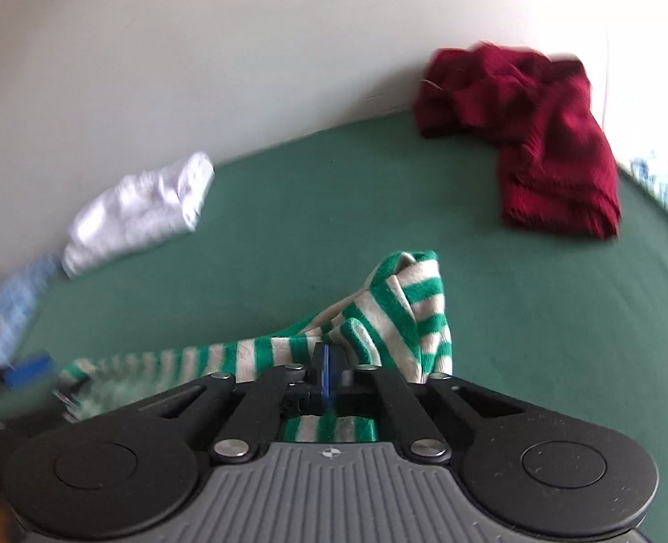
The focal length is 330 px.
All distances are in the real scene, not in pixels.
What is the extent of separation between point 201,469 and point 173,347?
0.205 m

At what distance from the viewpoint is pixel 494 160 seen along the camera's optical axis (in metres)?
0.317

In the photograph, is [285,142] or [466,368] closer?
[466,368]

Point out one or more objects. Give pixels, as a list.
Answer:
- green-and-cream striped garment (393, 309)

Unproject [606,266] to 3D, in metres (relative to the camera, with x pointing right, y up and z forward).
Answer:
(0.195, 0.004, 0.181)

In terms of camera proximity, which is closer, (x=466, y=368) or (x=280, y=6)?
(x=466, y=368)

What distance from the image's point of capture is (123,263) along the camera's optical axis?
352 millimetres

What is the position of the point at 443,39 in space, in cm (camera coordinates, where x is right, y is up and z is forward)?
(17.2, 36.6, 41.5)

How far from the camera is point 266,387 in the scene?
8.6 cm

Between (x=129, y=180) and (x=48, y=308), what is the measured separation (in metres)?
0.235

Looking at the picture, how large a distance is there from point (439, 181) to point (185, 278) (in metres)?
0.261

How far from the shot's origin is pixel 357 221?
0.292m

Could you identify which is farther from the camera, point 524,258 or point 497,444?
point 524,258

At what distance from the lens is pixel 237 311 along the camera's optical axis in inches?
9.63

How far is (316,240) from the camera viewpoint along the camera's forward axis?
287 millimetres

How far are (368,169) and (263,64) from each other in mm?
262

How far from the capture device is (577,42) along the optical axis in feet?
1.259

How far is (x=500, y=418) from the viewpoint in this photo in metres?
0.064
